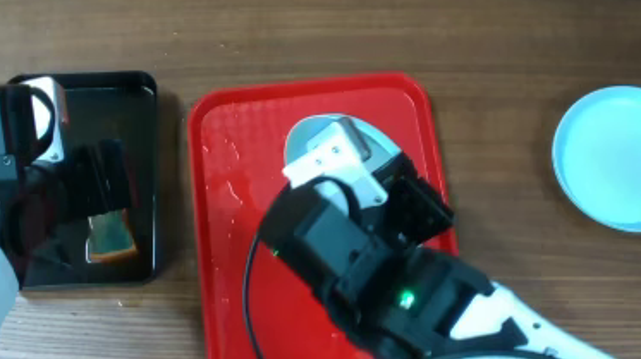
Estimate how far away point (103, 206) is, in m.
0.715
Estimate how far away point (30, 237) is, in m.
0.564
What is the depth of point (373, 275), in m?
0.566
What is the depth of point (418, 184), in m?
0.637
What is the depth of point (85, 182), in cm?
71.1
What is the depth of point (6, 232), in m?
0.535
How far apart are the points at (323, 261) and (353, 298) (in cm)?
3.3
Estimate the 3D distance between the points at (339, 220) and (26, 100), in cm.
26.4
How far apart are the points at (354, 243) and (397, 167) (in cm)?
11.9
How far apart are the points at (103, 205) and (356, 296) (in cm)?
27.6
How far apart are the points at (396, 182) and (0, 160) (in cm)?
30.7
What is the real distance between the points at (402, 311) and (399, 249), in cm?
10.7
